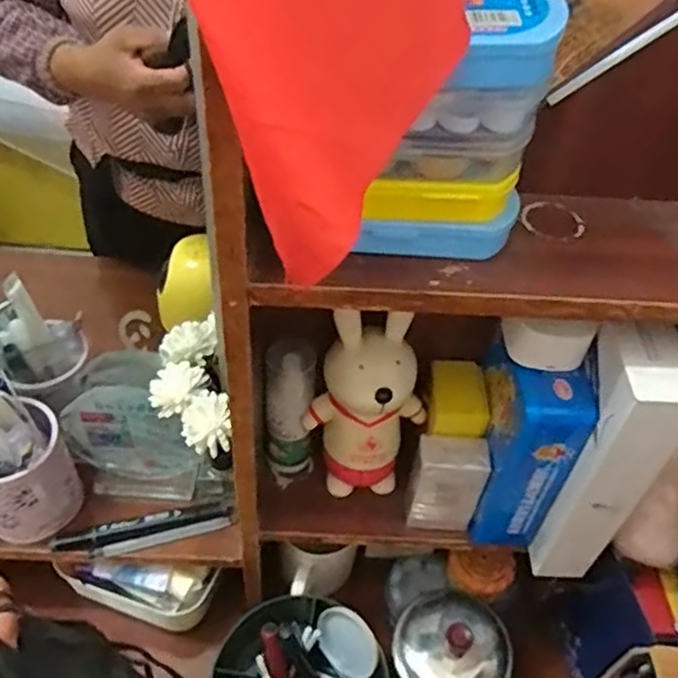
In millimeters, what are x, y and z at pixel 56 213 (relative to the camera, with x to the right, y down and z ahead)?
(-754, -336, 1813)

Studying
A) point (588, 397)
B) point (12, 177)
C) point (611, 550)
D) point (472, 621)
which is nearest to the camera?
point (588, 397)

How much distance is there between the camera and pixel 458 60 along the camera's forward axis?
0.29 meters

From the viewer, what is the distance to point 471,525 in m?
0.56

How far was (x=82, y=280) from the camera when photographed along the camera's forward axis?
3.318ft

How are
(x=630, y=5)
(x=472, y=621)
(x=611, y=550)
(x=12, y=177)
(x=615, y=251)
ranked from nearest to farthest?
(x=630, y=5) < (x=615, y=251) < (x=611, y=550) < (x=472, y=621) < (x=12, y=177)

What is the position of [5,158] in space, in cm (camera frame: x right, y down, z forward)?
(-81.8, -44.3, 166.8)

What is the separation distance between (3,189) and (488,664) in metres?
1.66

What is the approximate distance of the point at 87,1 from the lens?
2.409ft

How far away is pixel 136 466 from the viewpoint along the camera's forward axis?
0.62 meters

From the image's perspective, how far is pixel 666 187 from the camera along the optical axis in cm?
44.0

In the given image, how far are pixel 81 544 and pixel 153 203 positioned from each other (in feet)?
1.51

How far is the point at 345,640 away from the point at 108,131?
667 mm

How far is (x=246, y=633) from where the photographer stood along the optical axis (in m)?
0.62

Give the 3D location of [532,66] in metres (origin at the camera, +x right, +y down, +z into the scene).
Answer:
(0.086, -0.122, 0.303)

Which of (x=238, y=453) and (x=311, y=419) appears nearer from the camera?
(x=238, y=453)

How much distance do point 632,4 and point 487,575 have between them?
520 mm

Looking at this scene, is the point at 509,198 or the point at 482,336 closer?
the point at 509,198

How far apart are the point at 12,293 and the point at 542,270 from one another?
44.5 centimetres

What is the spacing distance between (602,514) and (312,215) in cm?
33.9

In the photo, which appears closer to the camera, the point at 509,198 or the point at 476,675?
the point at 509,198

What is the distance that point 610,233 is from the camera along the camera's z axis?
1.350 feet

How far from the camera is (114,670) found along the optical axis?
1.002ft
